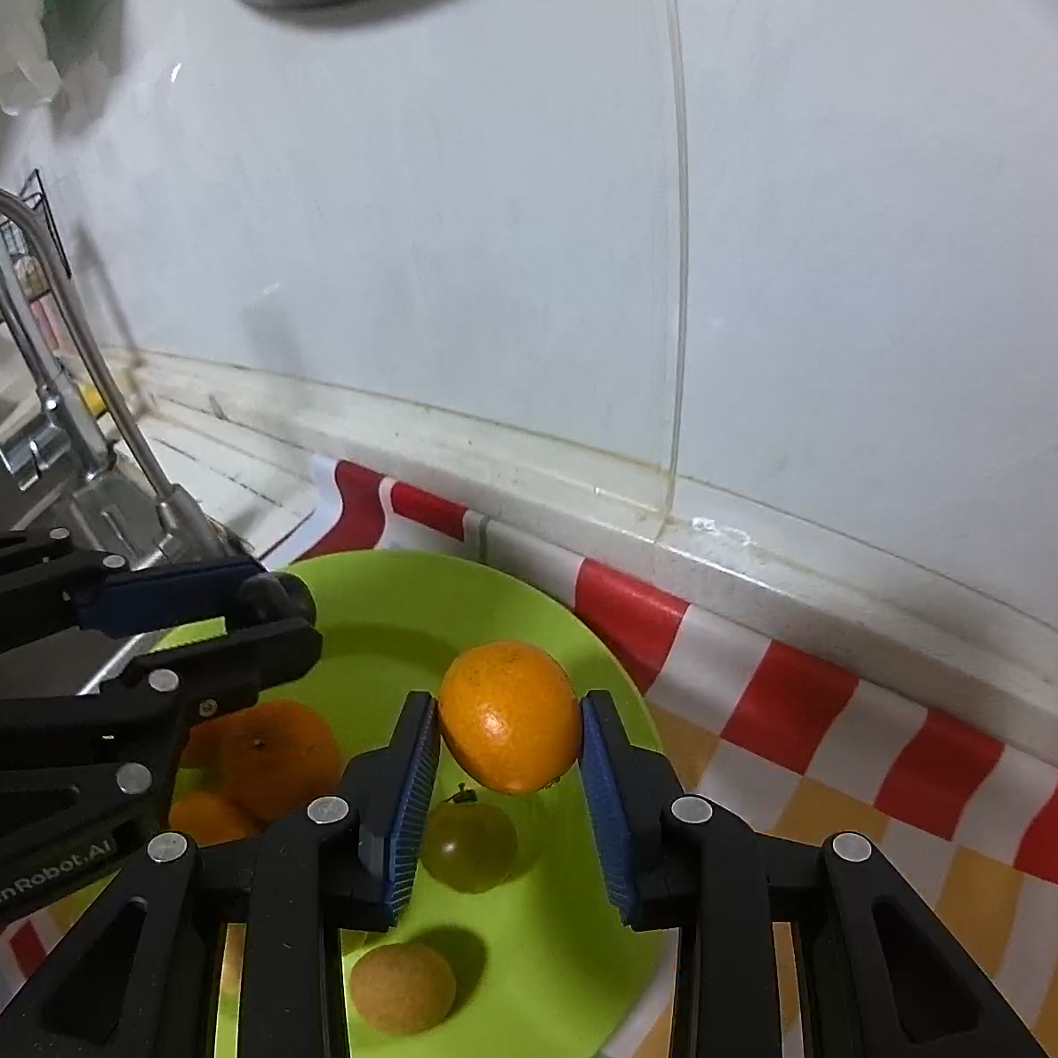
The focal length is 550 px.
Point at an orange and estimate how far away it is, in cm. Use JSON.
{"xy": [511, 715], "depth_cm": 10.8}
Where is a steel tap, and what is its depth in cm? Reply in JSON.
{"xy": [90, 351], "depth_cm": 17.5}
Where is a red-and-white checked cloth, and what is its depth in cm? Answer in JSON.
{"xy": [900, 748], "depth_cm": 14.1}
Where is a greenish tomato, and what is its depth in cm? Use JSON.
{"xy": [468, 843], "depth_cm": 13.2}
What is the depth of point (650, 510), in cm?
18.5
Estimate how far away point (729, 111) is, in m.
0.087
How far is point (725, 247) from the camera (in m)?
0.113
